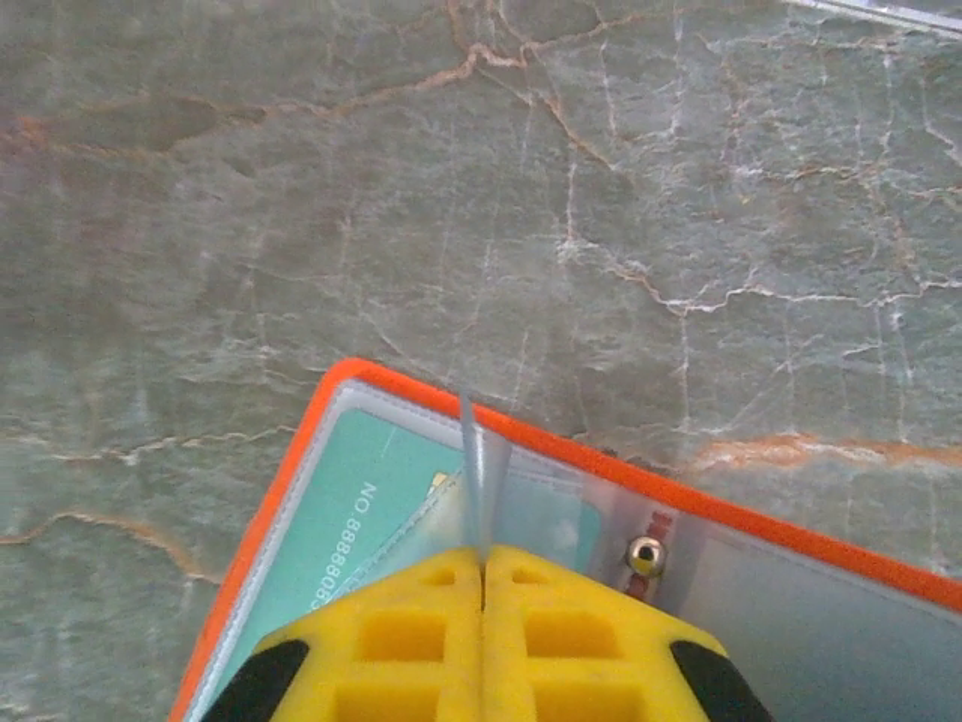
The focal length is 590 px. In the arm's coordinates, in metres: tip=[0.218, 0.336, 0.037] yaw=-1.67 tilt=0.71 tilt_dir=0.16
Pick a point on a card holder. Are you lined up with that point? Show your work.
Card holder: pixel (782, 527)
Spot straight below the gripper: (512, 563)
Error right in the image: about 0.050 m
Error up in the image: about 0.007 m
Image right, in the arm's axes = (cos(yaw), sin(yaw)) = (cos(-1.67), sin(-1.67)) = (-0.099, -0.995)
Image up, in the arm's axes = (-sin(yaw), cos(yaw)) = (0.995, -0.099)
Move = error right * image right + error up * image up = 0.050 * (-0.099, -0.995) + 0.007 * (0.995, -0.099) = (0.002, -0.050) m
Goal = tip + move = (0.218, 0.336) + (0.002, -0.050) = (0.220, 0.286) m
Distance to move = sqrt(0.002^2 + (-0.050)^2) = 0.050 m
Lined up (within 0.02 m)? 0.050 >= 0.02, so no
